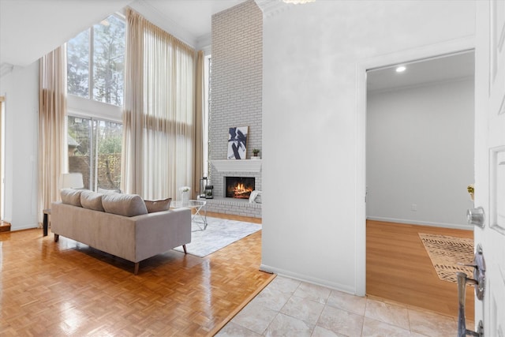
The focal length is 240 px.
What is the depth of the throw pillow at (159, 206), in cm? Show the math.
Opposite edges: (144, 202), (171, 199)
True size ≈ 31.8 cm
Size in the image = sqrt((171 - 144)^2 + (202 - 199)^2) = 27 px
Distance from the camera = focal length * true size / size in the image = 240 * 31.8 / 27 = 282.7 cm
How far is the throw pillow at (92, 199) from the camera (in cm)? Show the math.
Opposite edges: (80, 201), (101, 201)
True size ≈ 25.9 cm
Size in the image = 101 - 80 = 21 px
Distance from the camera = focal length * true size / size in the image = 240 * 25.9 / 21 = 296.0 cm
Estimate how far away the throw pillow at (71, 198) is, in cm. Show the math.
Opposite edges: (60, 191), (82, 191)
True size ≈ 30.0 cm
Size in the image = 82 - 60 = 22 px
Distance from the camera = focal length * true size / size in the image = 240 * 30.0 / 22 = 327.3 cm
